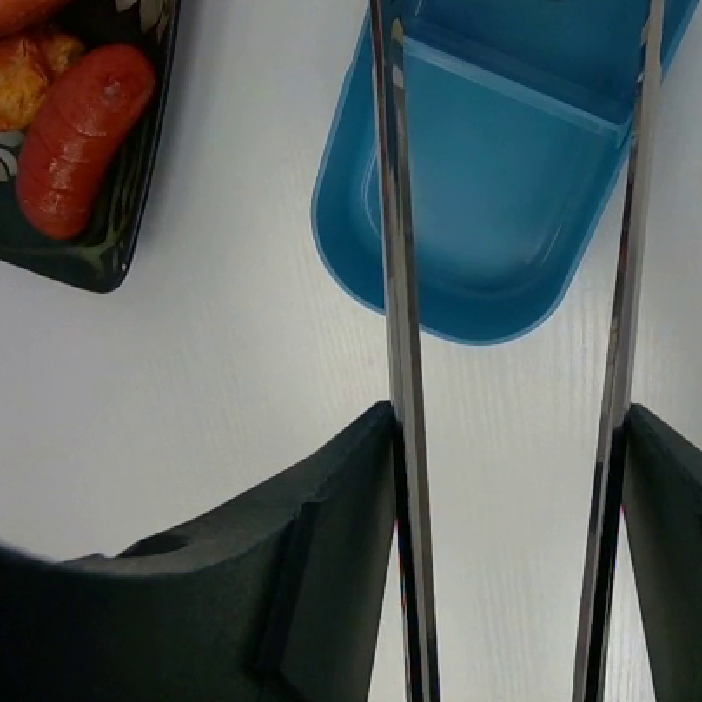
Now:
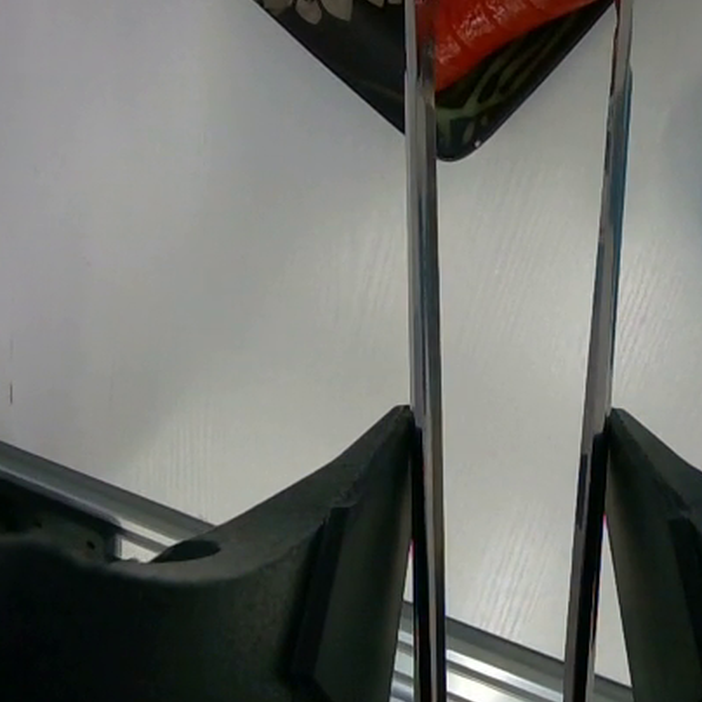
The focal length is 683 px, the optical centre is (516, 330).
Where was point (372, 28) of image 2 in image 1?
[8, 200]
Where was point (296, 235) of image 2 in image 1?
[53, 401]
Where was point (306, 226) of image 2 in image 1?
[57, 390]
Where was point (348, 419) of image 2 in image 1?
hidden
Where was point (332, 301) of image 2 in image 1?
[112, 448]
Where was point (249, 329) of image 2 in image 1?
[59, 500]
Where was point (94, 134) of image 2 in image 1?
out of view
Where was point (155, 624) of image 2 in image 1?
on the gripper
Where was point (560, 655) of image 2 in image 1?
out of view
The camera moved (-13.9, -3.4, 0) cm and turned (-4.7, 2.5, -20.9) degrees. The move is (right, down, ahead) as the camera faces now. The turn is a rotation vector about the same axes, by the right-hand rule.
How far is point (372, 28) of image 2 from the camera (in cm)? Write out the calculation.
Match in image 1: (8, 200)
Lens distortion: too large to triangulate
Depth by eye ≈ 27.8 cm
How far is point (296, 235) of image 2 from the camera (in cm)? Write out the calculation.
Match in image 1: (53, 401)
Lens distortion: small
With the camera's turn undone = (53, 401) rotated by (4.7, -2.5, 20.9) degrees = (22, 166)
Shift in x = 22 - 296 = -274 px
Pixels from centre = 22 - 516 = -494 px
Depth = (focal length × move right - pixels from centre × move ahead) / shift = (683 × (-13.9) - (-494) × 0) / (-274) = (-9493.7 - 0) / (-274) = -9493.7 / (-274) = 34.6 cm
